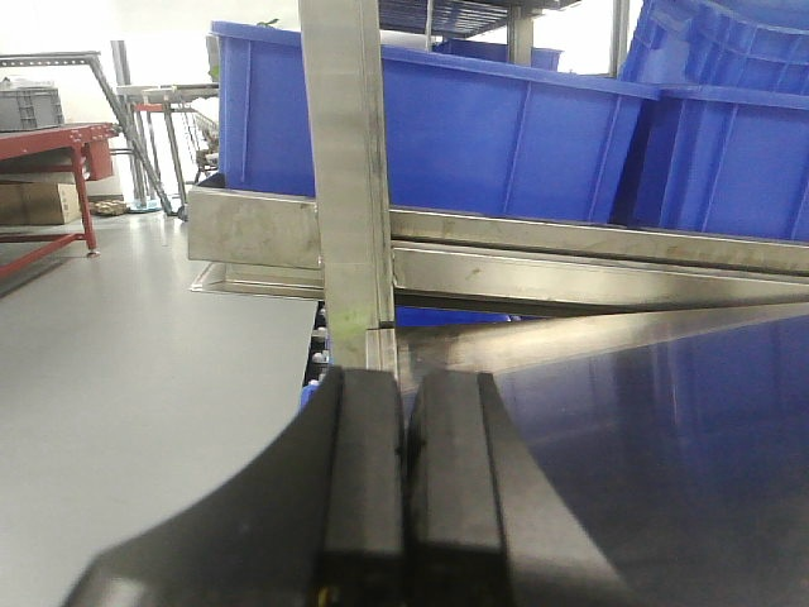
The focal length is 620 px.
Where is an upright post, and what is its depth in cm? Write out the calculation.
Position in the image: (348, 190)
Opposite edges: (315, 187), (387, 183)
Span in pixels = √((387 − 315)² + (187 − 183)²) = 72 px
True span ≈ 6.1 cm
Depth = focal length × true span ÷ span in pixels = 620 × 6.1 ÷ 72 = 52.5 cm
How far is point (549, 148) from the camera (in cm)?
67.3
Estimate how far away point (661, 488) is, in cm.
32.4
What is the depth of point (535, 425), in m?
0.383
